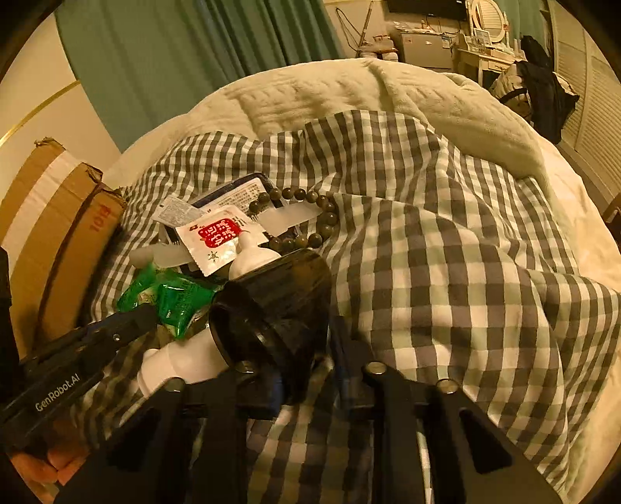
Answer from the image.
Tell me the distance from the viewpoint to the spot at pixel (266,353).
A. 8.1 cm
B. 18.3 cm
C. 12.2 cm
A. 8.1 cm
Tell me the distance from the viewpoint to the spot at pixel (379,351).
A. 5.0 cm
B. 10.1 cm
B. 10.1 cm
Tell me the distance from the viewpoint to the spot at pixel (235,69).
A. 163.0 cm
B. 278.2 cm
A. 163.0 cm
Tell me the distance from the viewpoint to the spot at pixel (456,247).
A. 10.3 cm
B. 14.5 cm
A. 10.3 cm
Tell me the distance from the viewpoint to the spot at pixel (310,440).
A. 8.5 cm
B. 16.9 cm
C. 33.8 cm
A. 8.5 cm
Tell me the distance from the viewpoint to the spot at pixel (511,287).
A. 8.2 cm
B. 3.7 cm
A. 8.2 cm
